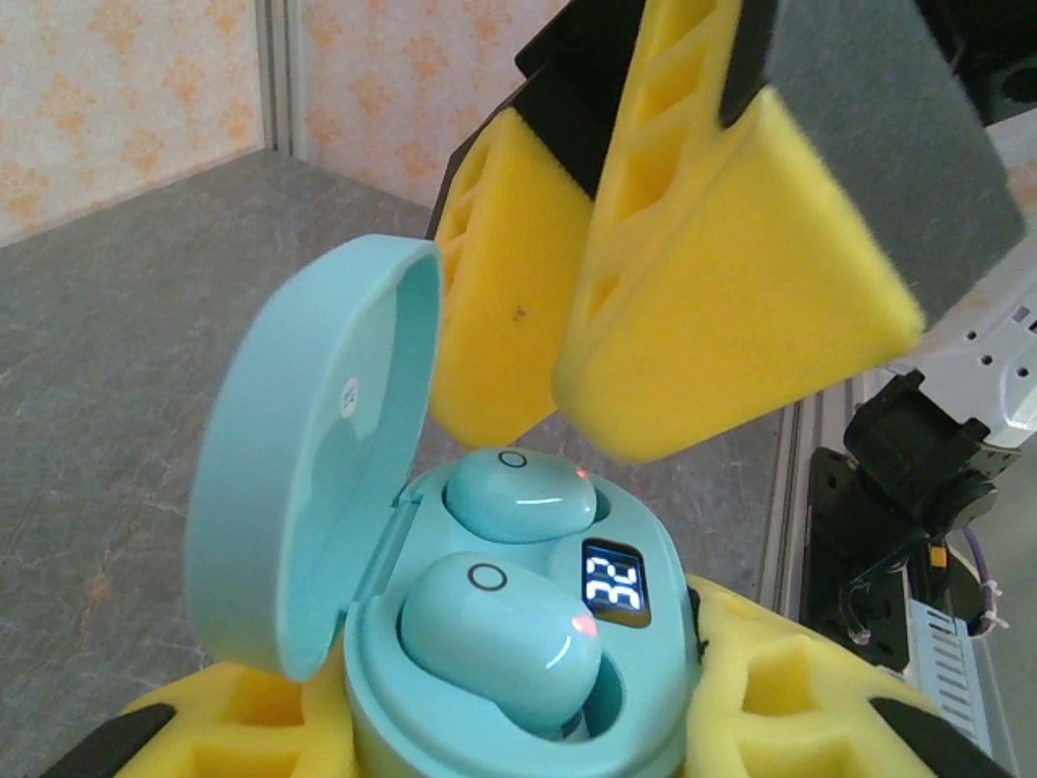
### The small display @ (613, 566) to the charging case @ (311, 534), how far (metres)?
0.037

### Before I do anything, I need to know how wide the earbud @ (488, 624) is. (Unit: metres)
0.013

